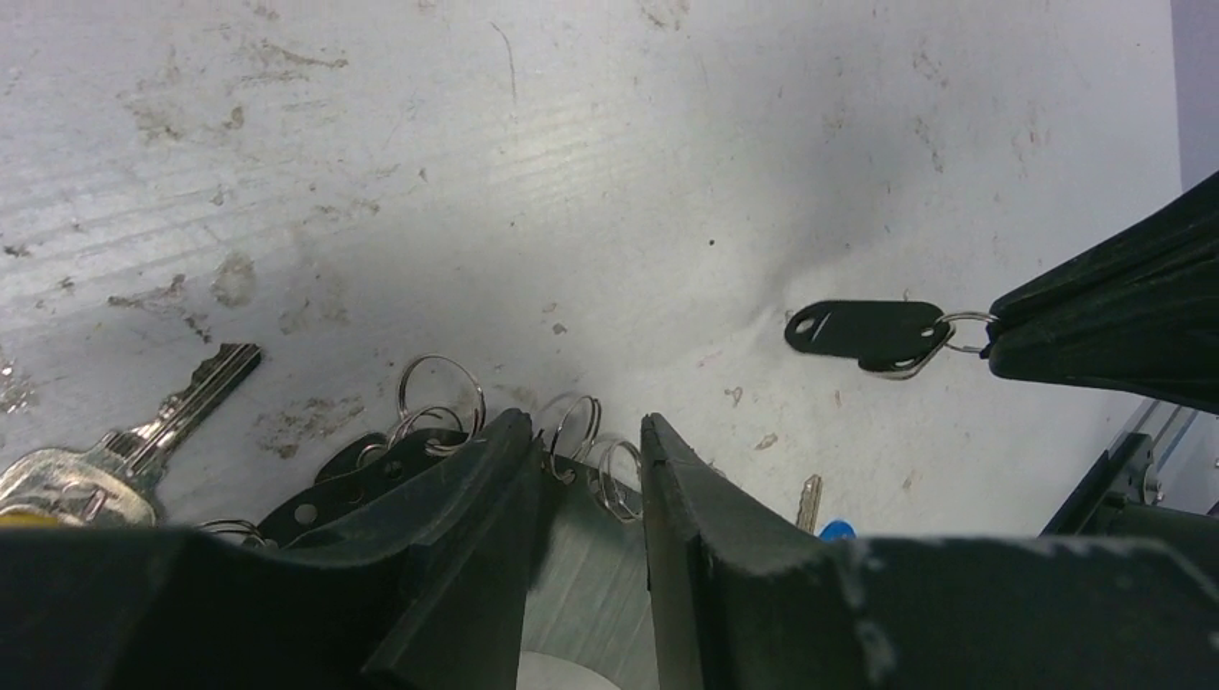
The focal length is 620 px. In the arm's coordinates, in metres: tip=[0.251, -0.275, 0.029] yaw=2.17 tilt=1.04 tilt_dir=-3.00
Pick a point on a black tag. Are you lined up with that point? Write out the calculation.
Black tag: at (881, 334)
Where the gripper would land if lowered straight down: (543, 416)
Error right in the picture ≈ 0.074 m
Error up in the picture ≈ 0.022 m
Picture right, in the arm's axes = (cos(yaw), sin(yaw)) = (cos(2.17), sin(2.17)) = (-0.564, 0.826)
Picture up, in the arm's axes = (-sin(yaw), cos(yaw)) = (-0.826, -0.564)
Move = error right · picture right + error up · picture up = 0.074 · (-0.564, 0.826) + 0.022 · (-0.826, -0.564) = (-0.060, 0.049) m
Target = tip + move = (0.251, -0.275) + (-0.060, 0.049) = (0.191, -0.226) m
Distance to move = √((-0.060)² + 0.049²) = 0.077 m
Lined up (within 0.02 m)? 0.077 ≥ 0.02, so no
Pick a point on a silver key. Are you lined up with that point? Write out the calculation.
Silver key: at (91, 488)
Where the gripper would land if lowered straight down: (543, 416)
Error right in the picture ≈ -0.094 m
Error up in the picture ≈ -0.008 m
Picture right, in the arm's axes = (cos(yaw), sin(yaw)) = (cos(2.17), sin(2.17)) = (-0.564, 0.826)
Picture up, in the arm's axes = (-sin(yaw), cos(yaw)) = (-0.826, -0.564)
Move = error right · picture right + error up · picture up = -0.094 · (-0.564, 0.826) + (-0.008) · (-0.826, -0.564) = (0.060, -0.073) m
Target = tip + move = (0.251, -0.275) + (0.060, -0.073) = (0.311, -0.348) m
Distance to move = √(0.060² + (-0.073)²) = 0.094 m
Lined up (within 0.02 m)? 0.094 ≥ 0.02, so no
